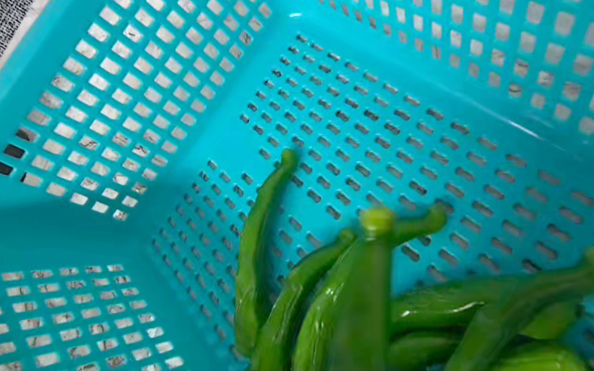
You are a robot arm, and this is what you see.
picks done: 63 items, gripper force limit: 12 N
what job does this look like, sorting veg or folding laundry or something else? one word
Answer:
sorting
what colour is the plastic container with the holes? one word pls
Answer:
turquoise
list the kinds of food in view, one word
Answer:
peppers
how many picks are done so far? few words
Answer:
63 items
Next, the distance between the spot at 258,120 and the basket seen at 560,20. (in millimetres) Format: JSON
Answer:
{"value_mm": 166}
